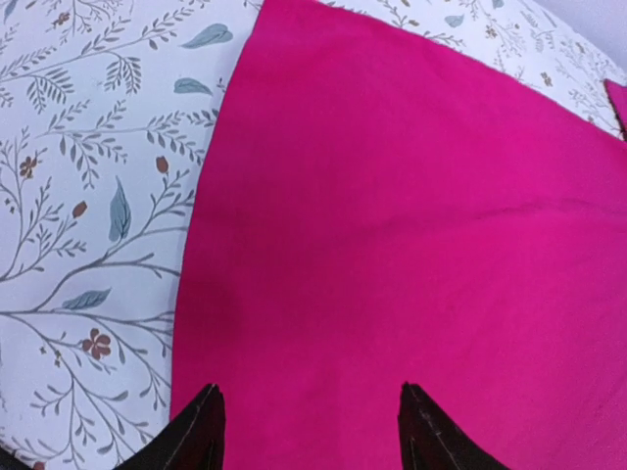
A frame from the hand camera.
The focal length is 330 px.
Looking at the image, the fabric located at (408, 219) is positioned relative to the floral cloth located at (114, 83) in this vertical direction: down.
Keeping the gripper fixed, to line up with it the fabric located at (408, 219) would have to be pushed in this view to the left.
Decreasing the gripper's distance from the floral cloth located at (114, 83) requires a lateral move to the left.
